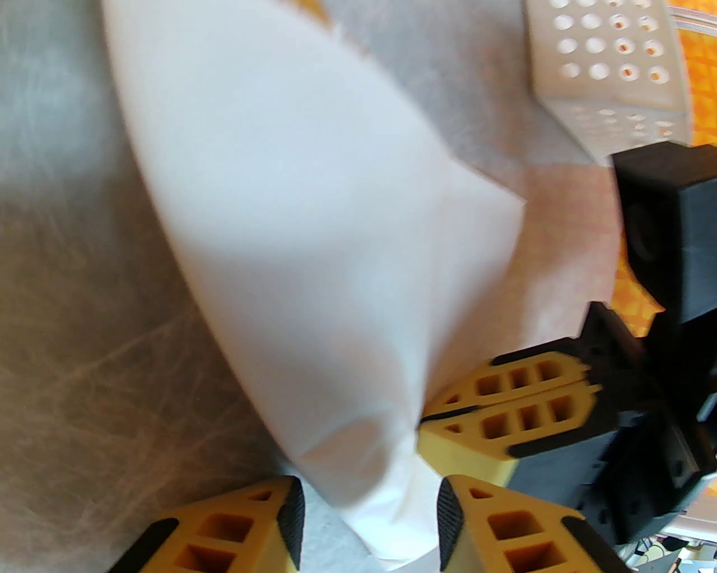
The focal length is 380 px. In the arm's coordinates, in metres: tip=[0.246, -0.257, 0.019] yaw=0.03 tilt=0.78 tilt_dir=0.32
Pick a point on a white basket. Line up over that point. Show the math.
White basket: pixel (608, 62)
Where the gripper would land: (334, 467)
Error right in the image ≈ 0.122 m
Error up in the image ≈ 0.142 m
Image right, in the arm's axes = (cos(yaw), sin(yaw)) = (cos(0.03), sin(0.03)) = (1.000, 0.030)
Image up, in the arm's axes = (-sin(yaw), cos(yaw)) = (-0.030, 1.000)
Move = error right × image right + error up × image up = 0.122 × (1.000, 0.030) + 0.142 × (-0.030, 1.000) = (0.118, 0.146) m
New position = tip + move = (0.246, -0.257) + (0.118, 0.146) = (0.364, -0.111) m
Length of the move = √(0.118² + 0.146²) = 0.188 m
Lined up already (within 0.02 m)? 0.188 ≥ 0.02, so no
